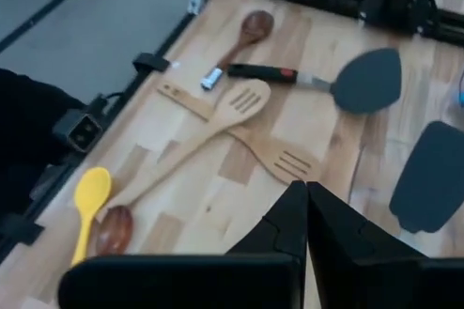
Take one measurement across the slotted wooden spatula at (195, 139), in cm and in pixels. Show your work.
Actual size: about 30.0 cm
Edges: (97, 218), (266, 83)
Apparent size = sqrt((266 - 97)^2 + (218 - 83)^2) = 216 px
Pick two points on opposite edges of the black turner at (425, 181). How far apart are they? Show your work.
Actual size: about 7.1 cm
Edges: (404, 169), (462, 202)
Apparent size = sqrt((462 - 404)^2 + (202 - 169)^2) = 67 px
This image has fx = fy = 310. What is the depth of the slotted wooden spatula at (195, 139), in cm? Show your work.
Distance = focal length * actual size / apparent size = 310 * 30.0 / 216 = 43.1 cm
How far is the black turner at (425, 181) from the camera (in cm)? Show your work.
Distance = focal length * actual size / apparent size = 310 * 7.1 / 67 = 32.9 cm
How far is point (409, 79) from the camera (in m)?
0.531
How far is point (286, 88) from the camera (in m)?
0.510
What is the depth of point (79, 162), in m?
0.428
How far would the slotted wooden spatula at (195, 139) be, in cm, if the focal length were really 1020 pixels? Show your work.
Distance = focal length * actual size / apparent size = 1020 * 30.0 / 216 = 141.7 cm
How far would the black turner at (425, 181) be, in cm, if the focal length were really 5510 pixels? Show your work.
Distance = focal length * actual size / apparent size = 5510 * 7.1 / 67 = 583.9 cm
